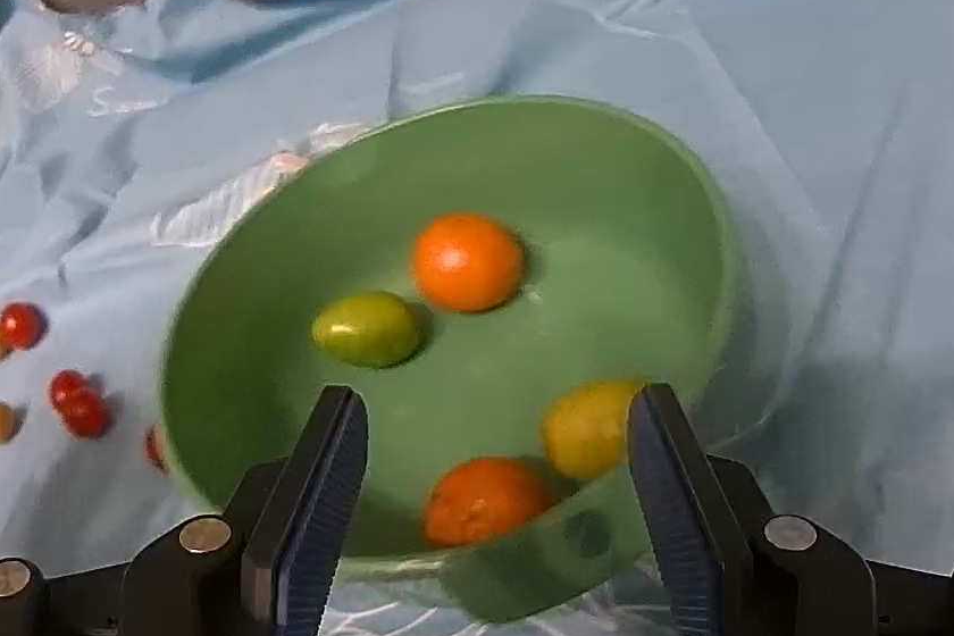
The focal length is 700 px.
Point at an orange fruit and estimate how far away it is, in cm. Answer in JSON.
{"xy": [465, 259], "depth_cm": 29.7}
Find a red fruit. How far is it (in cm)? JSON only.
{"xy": [24, 326], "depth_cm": 39.4}
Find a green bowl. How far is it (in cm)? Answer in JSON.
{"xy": [622, 224], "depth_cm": 29.8}
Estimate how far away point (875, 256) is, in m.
0.275
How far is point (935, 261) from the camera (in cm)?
26.4
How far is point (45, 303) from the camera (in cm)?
41.1
